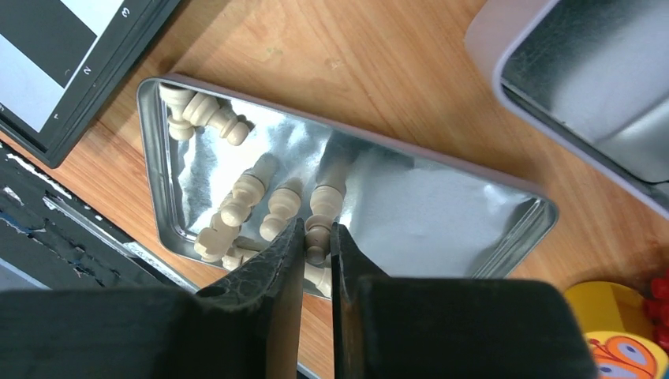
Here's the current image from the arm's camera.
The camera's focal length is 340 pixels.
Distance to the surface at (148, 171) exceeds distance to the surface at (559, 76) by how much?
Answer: 0.053m, approximately.
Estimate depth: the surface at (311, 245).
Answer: Roughly 0.135m from the viewpoint.
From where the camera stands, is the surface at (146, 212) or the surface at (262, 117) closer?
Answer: The surface at (262, 117) is in front.
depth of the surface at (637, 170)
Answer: That's 0.146m.
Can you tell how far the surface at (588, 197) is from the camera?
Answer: Roughly 0.159m from the viewpoint.
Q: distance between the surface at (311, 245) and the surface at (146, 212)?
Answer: It comes to 0.138m.
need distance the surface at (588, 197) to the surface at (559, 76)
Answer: It's about 0.065m.
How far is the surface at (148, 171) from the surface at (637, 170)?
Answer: Approximately 0.236m.
